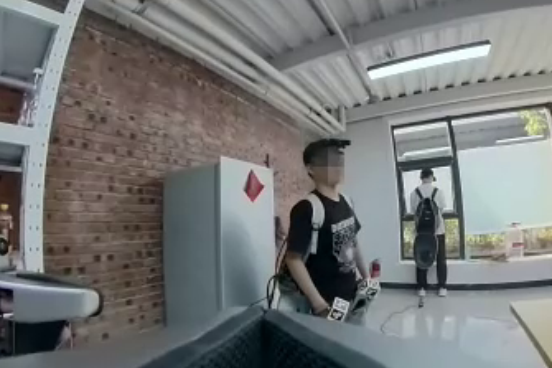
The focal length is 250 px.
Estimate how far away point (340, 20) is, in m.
1.916
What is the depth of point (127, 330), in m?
1.258
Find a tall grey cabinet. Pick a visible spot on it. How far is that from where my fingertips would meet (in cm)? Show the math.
Where the fingertips would meet: pixel (255, 300), depth ≈ 10.7 cm
Tall grey cabinet: pixel (215, 235), depth ≈ 121.6 cm
Forward = object depth − fingertip depth = 121.6 − 10.7 = 110.9 cm
Right of the fingertips ≈ -27.2 cm
Down from the fingertips ≈ 20.3 cm
Straight-line distance = √(forward² + right² + down²) = √(110.9² + (-27.2)² + 20.3²) = 116.0 cm
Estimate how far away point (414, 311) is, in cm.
237.2
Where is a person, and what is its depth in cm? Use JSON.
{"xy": [332, 228], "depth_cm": 107.2}
